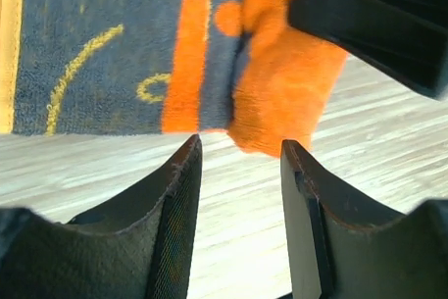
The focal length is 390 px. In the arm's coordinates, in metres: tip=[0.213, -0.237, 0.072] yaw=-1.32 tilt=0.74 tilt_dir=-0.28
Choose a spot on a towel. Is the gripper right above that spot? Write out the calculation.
Towel: at (98, 37)
Where the gripper would land: (207, 118)
Error right in the picture ≈ -0.046 m
Error up in the picture ≈ 0.041 m
Picture right, in the arm's axes = (cos(yaw), sin(yaw)) = (cos(-1.32), sin(-1.32)) = (0.248, -0.969)
Picture up, in the arm's axes = (-sin(yaw), cos(yaw)) = (0.969, 0.248)
Move = error right × picture right + error up × picture up = -0.046 × (0.248, -0.969) + 0.041 × (0.969, 0.248) = (0.028, 0.055) m
Goal = tip + move = (0.213, -0.237) + (0.028, 0.055) = (0.241, -0.182) m
Distance to move = √(0.028² + 0.055²) = 0.062 m
Lined up (within 0.02 m)? 0.062 ≥ 0.02, so no
